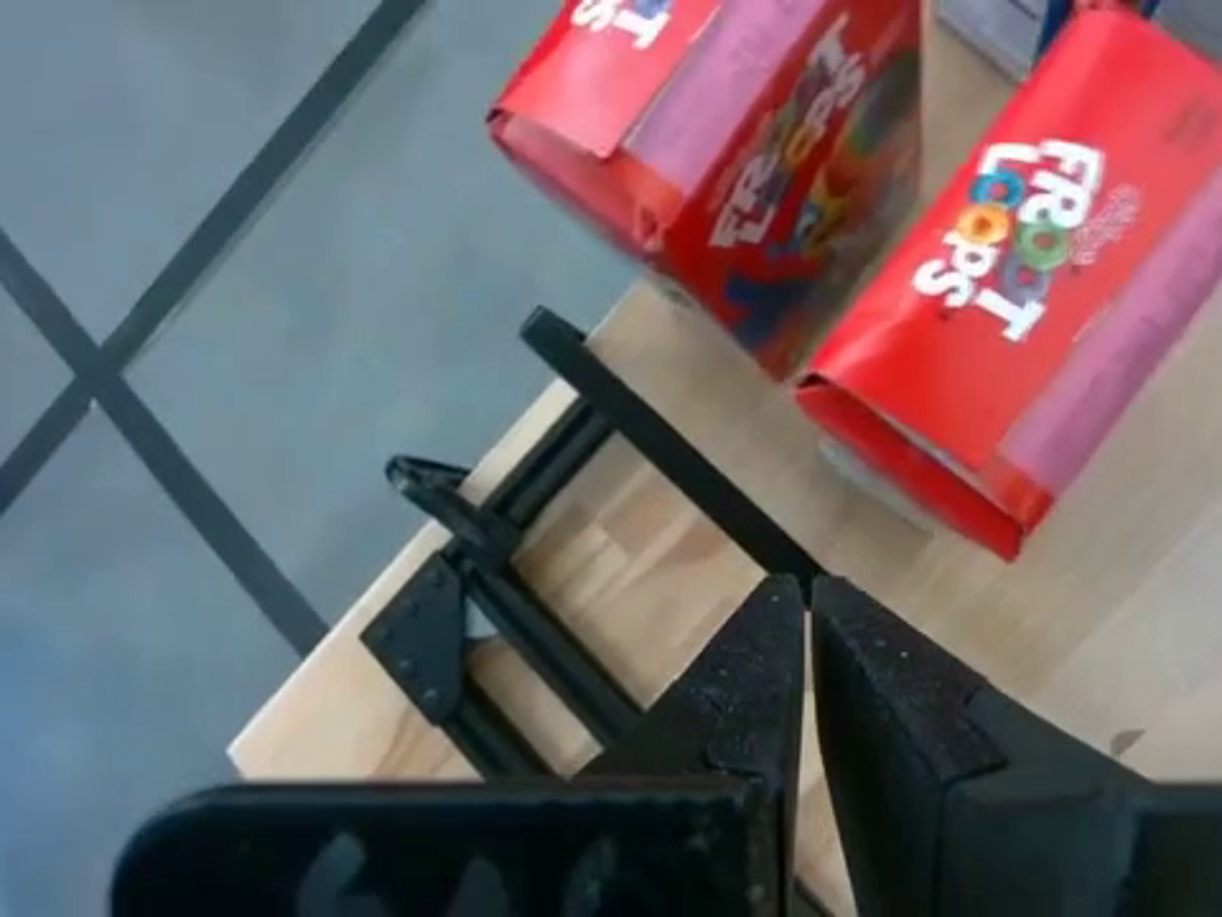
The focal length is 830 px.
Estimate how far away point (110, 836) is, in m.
1.444
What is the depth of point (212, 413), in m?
1.464
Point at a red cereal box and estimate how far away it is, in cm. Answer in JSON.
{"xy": [986, 360], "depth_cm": 11.0}
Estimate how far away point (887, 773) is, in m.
0.070
